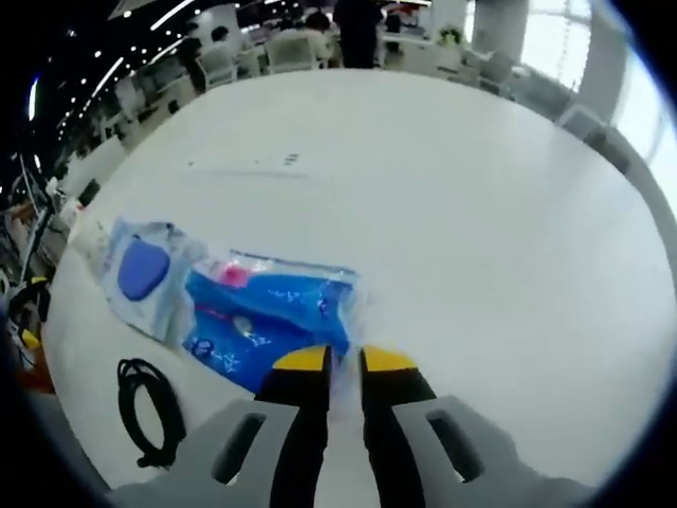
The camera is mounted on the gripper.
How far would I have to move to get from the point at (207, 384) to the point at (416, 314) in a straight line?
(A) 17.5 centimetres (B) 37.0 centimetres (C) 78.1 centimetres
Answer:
A
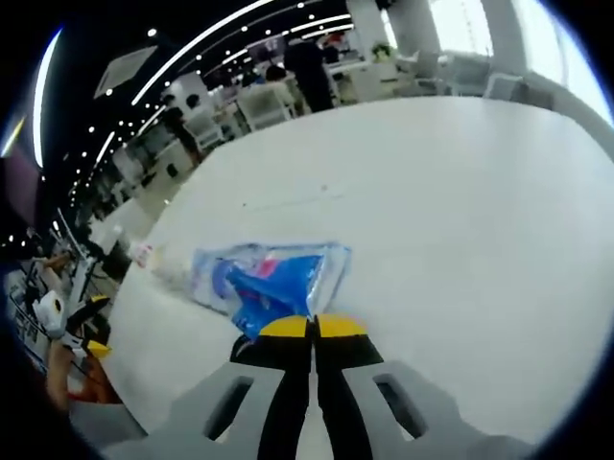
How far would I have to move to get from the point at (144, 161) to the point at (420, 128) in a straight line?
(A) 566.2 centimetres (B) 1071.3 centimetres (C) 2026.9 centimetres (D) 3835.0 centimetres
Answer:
A
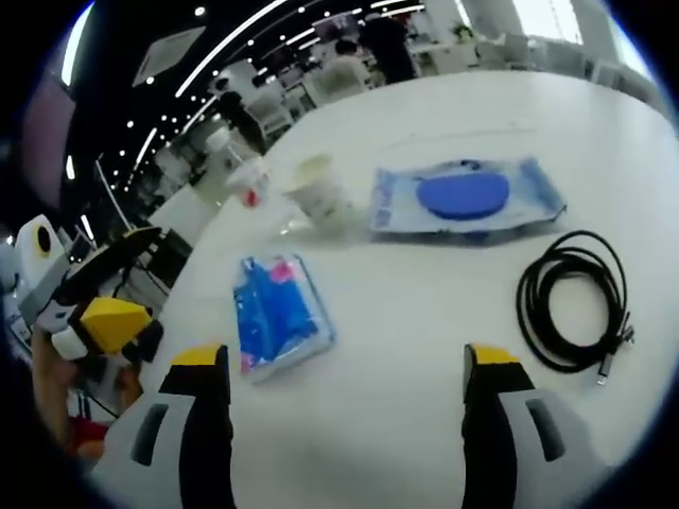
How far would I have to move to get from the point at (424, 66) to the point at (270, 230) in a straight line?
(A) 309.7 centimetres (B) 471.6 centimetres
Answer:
A
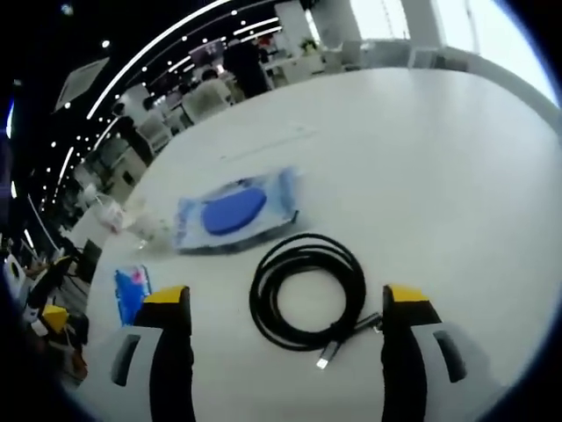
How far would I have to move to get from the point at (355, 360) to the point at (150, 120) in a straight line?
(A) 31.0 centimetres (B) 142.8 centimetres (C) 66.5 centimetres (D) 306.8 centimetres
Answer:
D
